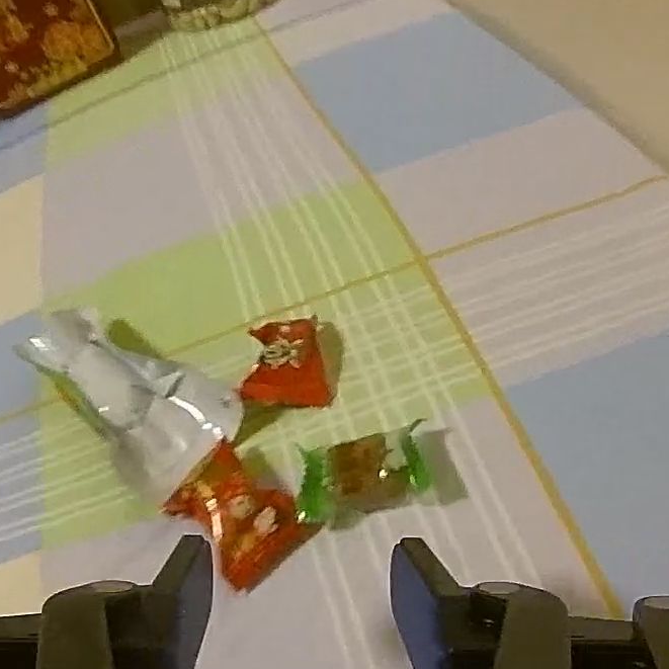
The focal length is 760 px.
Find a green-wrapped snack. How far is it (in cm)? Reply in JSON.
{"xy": [364, 475], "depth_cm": 23.2}
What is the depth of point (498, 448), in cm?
23.9
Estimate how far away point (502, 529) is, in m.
0.220
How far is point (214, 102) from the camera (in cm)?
45.8
